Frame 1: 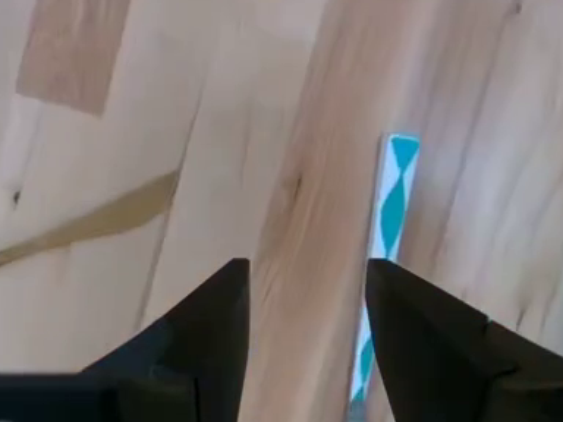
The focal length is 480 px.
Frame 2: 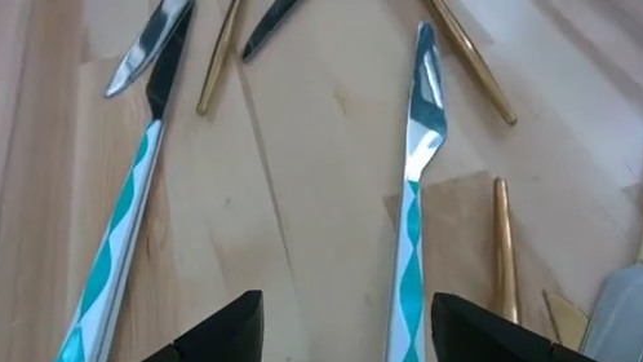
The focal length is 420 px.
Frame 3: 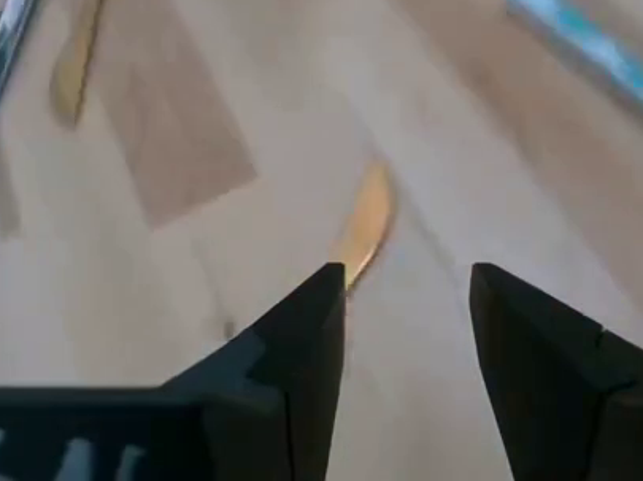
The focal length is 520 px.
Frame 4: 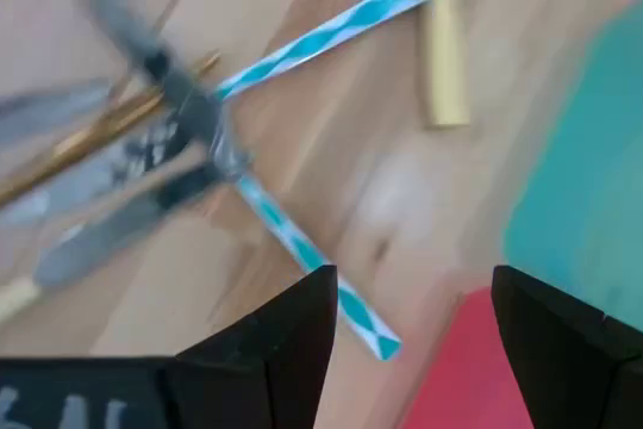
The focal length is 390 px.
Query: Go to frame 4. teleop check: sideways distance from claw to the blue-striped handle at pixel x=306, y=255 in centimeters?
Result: 4.9 to the left
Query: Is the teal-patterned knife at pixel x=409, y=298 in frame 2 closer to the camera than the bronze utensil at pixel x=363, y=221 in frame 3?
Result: yes
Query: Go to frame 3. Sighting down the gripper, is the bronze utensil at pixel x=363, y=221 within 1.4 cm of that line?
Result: no
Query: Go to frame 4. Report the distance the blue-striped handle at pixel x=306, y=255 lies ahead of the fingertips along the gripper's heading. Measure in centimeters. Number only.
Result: 8.6
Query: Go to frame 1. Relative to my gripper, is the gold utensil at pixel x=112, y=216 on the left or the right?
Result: left
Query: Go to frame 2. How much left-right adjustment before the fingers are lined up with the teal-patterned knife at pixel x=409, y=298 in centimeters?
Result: 2.4 to the right
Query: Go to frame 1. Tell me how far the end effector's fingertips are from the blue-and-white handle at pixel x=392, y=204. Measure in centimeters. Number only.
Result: 12.1
